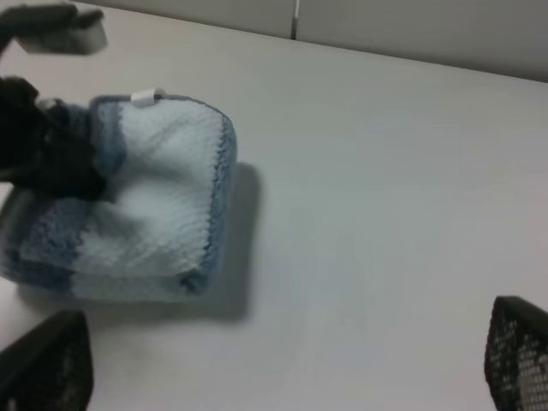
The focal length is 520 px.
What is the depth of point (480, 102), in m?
0.62
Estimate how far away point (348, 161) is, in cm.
54.2
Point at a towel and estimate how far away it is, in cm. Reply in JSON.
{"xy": [145, 243], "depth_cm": 37.4}
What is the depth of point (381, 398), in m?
0.38
